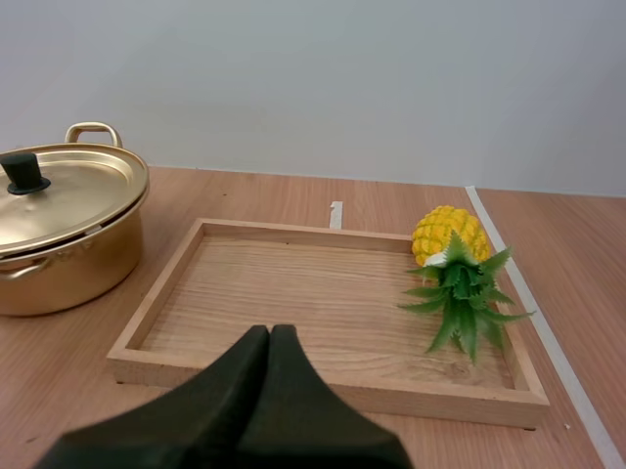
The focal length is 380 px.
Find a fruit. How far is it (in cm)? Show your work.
Position in the image: (431, 234)
Endpoints: (413, 237), (483, 231)
Size in the image = sqrt((483 - 413)^2 + (237 - 231)^2) = 70 px
Actual size: about 5.2 cm
Distance = focal length * actual size / size in the image = 380 * 5.2 / 70 = 28.2 cm
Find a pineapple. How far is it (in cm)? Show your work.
Position in the image: (451, 246)
Endpoints: (413, 250), (501, 328)
Size in the image = sqrt((501 - 413)^2 + (328 - 250)^2) = 118 px
Actual size: about 8.4 cm
Distance = focal length * actual size / size in the image = 380 * 8.4 / 118 = 27.1 cm
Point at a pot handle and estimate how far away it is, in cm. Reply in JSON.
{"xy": [76, 129], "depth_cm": 36.2}
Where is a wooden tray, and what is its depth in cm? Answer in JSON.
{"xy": [236, 276], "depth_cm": 31.4}
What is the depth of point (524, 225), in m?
0.404
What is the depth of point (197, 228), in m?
0.343
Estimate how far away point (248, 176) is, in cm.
48.0
